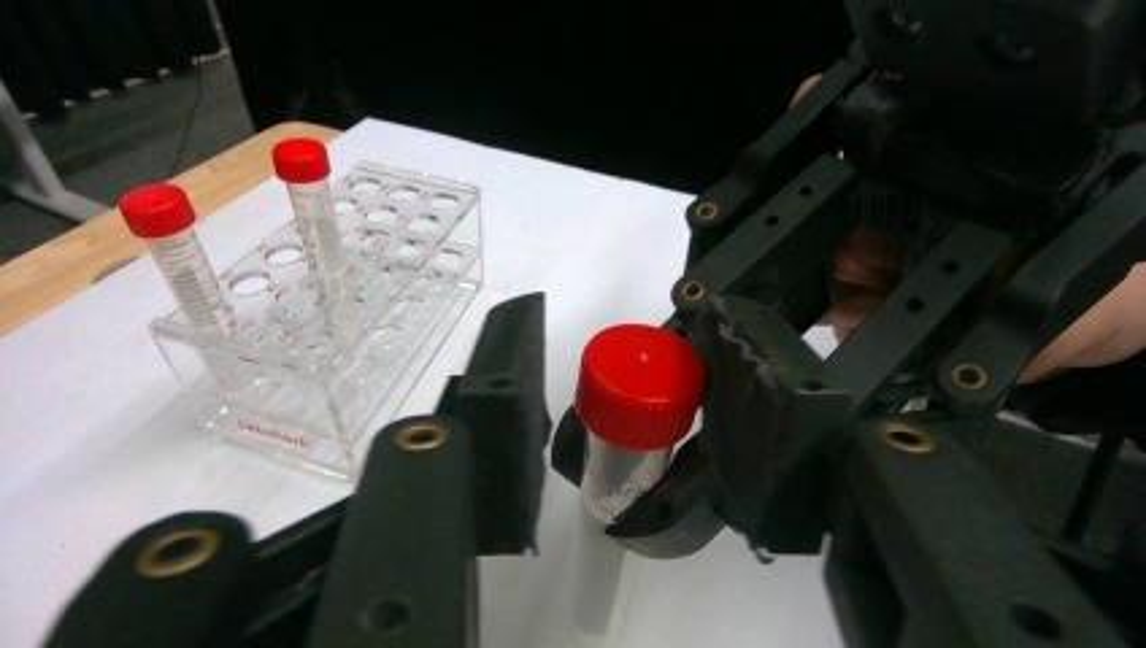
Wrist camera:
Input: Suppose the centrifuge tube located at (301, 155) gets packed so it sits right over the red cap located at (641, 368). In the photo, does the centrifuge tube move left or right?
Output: Right
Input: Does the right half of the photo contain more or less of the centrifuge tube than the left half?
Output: Less
